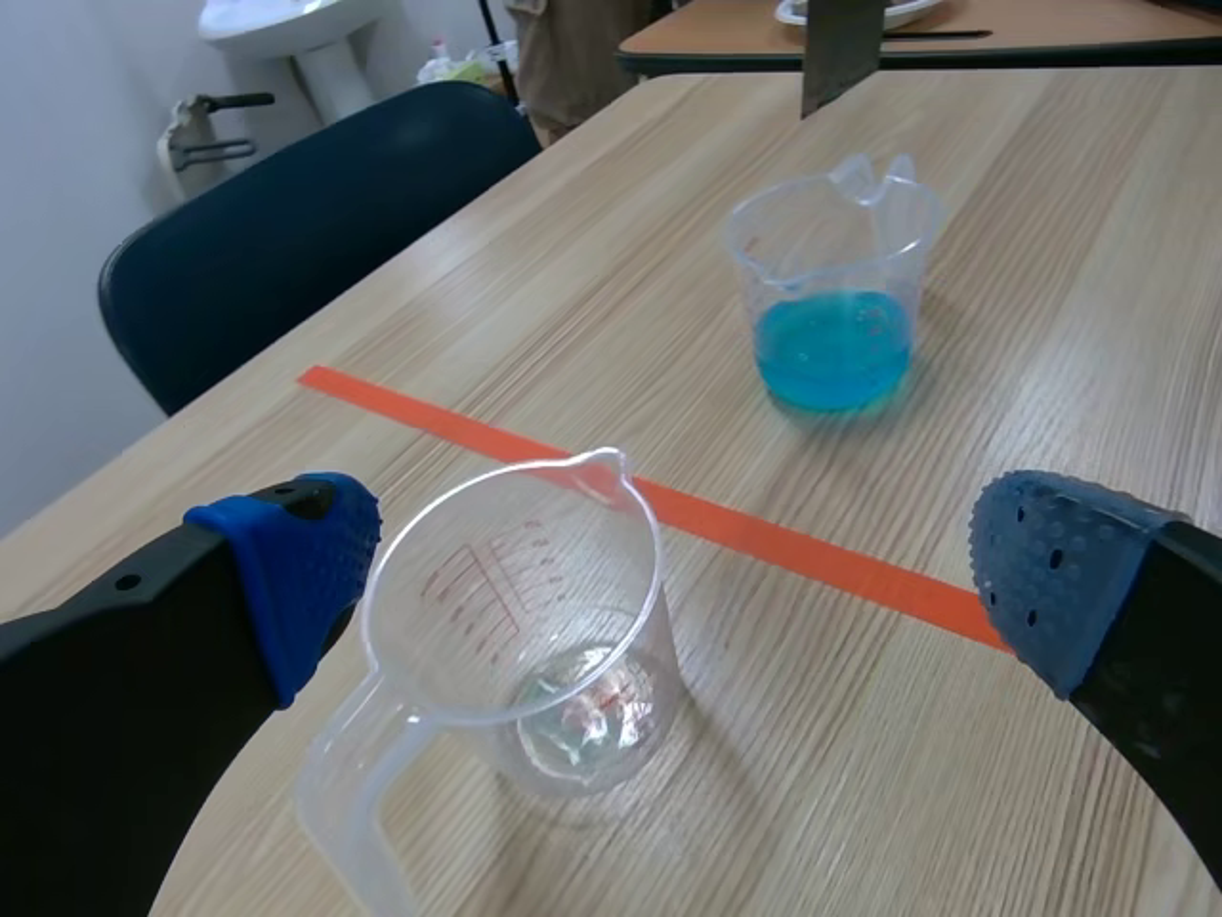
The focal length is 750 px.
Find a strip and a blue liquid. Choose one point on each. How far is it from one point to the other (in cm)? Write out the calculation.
Strip: at (867, 577), depth ~ 29.6 cm
Blue liquid: at (833, 348), depth ~ 33.3 cm
Offset in the image plane ~ 9.7 cm
Depth offset = 33.3 - 29.6 = 3.7 cm
Straight-line distance = sqrt(offset in the image plane**2 + depth offset**2) = sqrt(9.7**2 + 3.7**2) = 10.4 cm
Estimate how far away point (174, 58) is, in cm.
214.5
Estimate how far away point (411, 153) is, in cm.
67.9
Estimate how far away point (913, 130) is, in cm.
57.2
